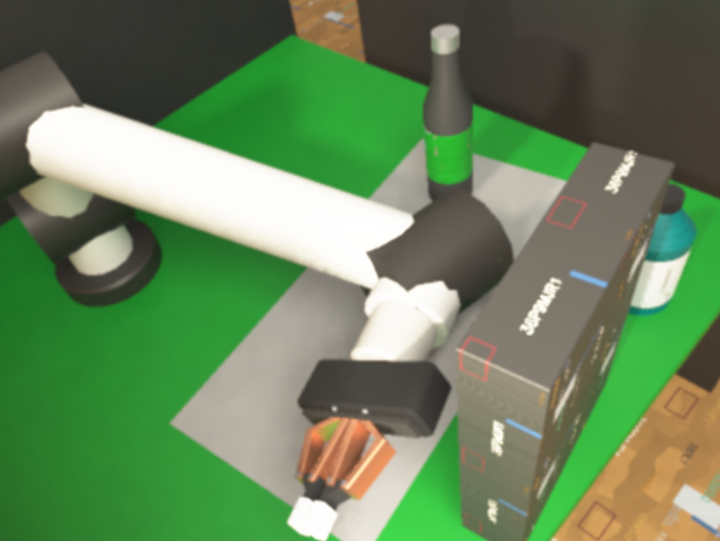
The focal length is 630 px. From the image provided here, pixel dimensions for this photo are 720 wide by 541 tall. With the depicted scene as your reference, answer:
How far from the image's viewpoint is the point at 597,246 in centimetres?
39.6

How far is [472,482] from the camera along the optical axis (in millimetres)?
489

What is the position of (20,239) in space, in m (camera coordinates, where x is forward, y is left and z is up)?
(0.934, 0.507, 0.047)

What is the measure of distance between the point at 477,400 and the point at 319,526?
16.5 centimetres

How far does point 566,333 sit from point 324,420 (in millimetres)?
252

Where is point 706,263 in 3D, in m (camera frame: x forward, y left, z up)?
(0.737, -0.397, 0.008)

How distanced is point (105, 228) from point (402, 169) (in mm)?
411

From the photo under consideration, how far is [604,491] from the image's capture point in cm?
120.6

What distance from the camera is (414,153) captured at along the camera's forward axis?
3.066ft

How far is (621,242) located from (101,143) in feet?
1.507

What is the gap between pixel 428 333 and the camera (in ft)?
1.812

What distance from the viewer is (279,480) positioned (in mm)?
630

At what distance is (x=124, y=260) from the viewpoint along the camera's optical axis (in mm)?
821

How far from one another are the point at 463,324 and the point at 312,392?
0.242 m

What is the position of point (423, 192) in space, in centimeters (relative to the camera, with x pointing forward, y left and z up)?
(87.9, -8.7, 10.7)

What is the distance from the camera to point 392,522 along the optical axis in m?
0.589

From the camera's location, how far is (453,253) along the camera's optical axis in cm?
56.8
